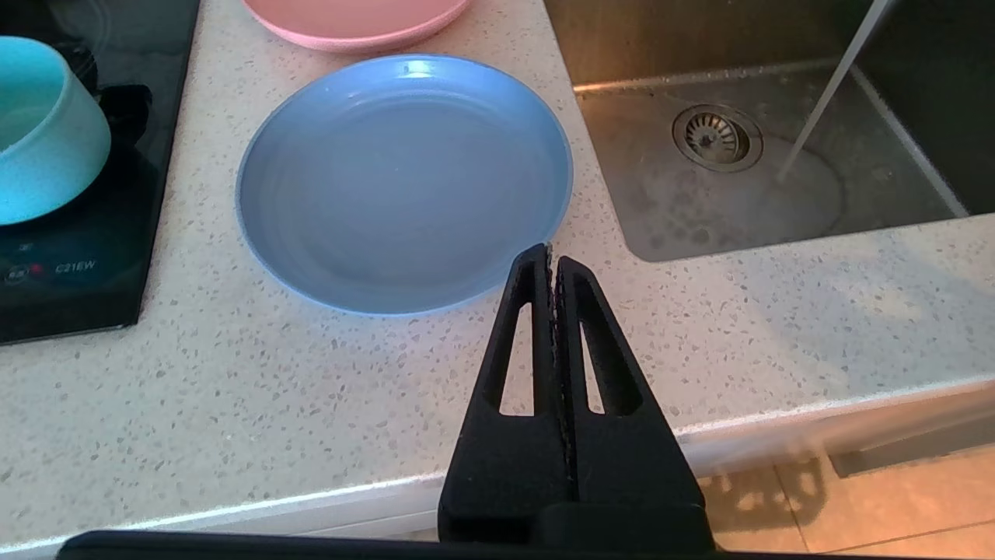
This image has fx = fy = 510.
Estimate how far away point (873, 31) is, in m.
0.661
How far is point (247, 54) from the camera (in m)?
0.372
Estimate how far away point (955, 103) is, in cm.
57.5
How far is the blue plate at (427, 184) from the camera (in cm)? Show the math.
True span ≈ 19.0 cm
Endpoints: (238, 184), (570, 184)
Apparent span = 570 − 238 = 332 px
Depth = focal length × true span ÷ apparent span = 510 × 19.0 ÷ 332 = 29.2 cm
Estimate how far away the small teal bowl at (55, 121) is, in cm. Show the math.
True span ≈ 8.9 cm
Endpoints: (55, 50), (55, 209)
Apparent span = 209 − 50 = 159 px
Depth = focal length × true span ÷ apparent span = 510 × 8.9 ÷ 159 = 28.5 cm
